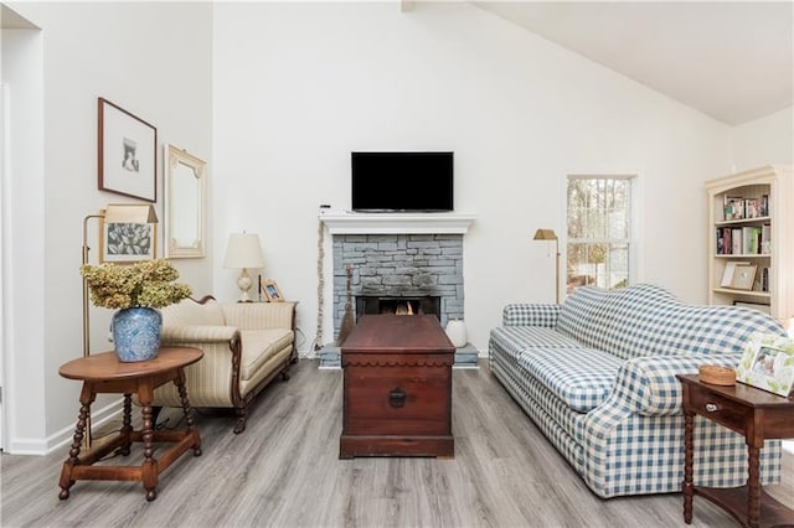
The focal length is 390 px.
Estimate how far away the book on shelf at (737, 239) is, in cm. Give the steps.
Edges: (737, 228), (736, 254)
True size ≈ 27.8 cm
Apparent size = √((737 − 736)² + (254 − 228)²) = 26 px
Distance from the camera = focal length × true size ÷ apparent size = 390 × 27.8 ÷ 26 = 417.0 cm
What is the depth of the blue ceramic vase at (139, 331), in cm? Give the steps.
Edges: (136, 307), (136, 362)
True size ≈ 28.2 cm
Apparent size = 362 − 307 = 55 px
Distance from the camera = focal length × true size ÷ apparent size = 390 × 28.2 ÷ 55 = 200.0 cm
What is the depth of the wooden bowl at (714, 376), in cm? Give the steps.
Edges: (698, 372), (736, 378)
True size ≈ 15.5 cm
Apparent size = √((736 − 698)² + (378 − 372)²) = 38 px
Distance from the camera = focal length × true size ÷ apparent size = 390 × 15.5 ÷ 38 = 159.1 cm
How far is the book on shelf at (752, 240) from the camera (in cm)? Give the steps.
Edges: (751, 226), (751, 254)
True size ≈ 27.9 cm
Apparent size = 254 − 226 = 28 px
Distance from the camera = focal length × true size ÷ apparent size = 390 × 27.9 ÷ 28 = 388.6 cm
